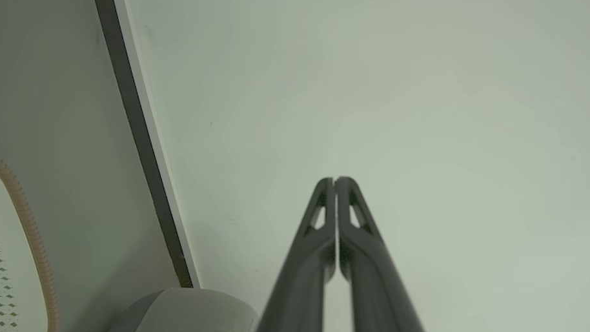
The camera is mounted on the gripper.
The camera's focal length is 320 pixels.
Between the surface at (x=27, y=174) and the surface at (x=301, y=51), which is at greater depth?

The surface at (x=301, y=51).

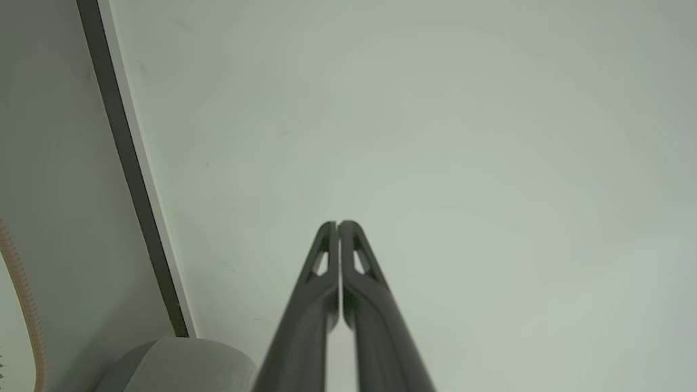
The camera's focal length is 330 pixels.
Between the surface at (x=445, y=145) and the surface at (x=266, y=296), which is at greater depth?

The surface at (x=266, y=296).

